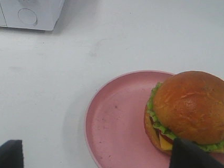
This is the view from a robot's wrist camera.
Under 20 centimeters from my fingertips to the shallow pink plate at (118, 132)? Write 1 for yes and 0 for no. 0
how far ahead along the gripper direction is the burger at (194, 111)
Use cm. Reply in plain English. The burger at (194, 111) lies ahead of the gripper tips, along the gripper axis, by 16.1 centimeters.
With respect to the gripper, is the burger at (194, 111) located on the left or on the right? Reply in plain English. Relative to my fingers, the burger at (194, 111) is on my right.
